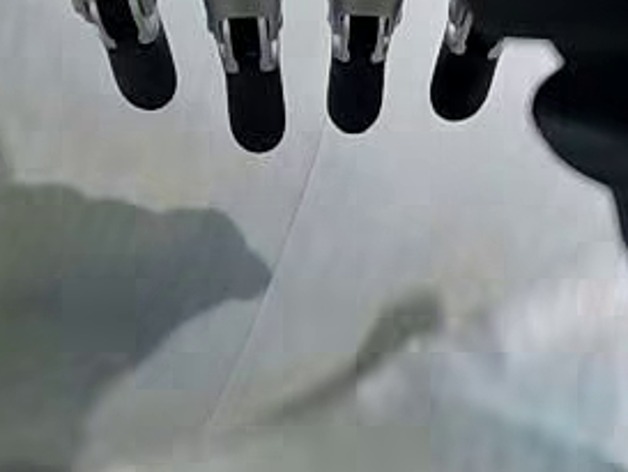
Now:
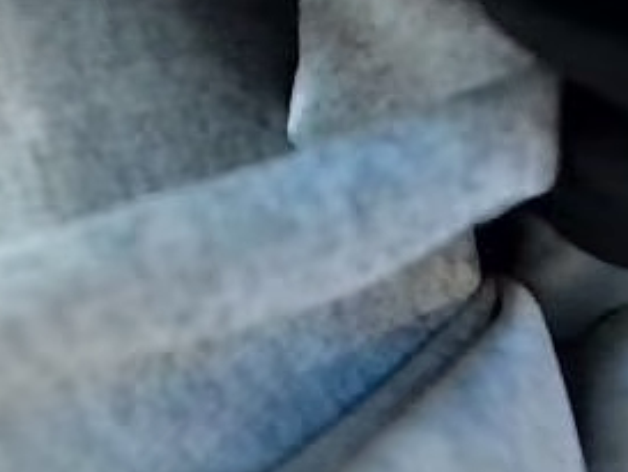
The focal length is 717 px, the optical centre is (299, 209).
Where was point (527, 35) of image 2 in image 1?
moved
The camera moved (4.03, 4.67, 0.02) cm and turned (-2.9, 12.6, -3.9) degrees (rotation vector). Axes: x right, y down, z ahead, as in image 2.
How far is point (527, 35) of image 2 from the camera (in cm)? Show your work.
Same point in image 1: it moved, so can't triangulate
Depth ≈ 6.8 cm
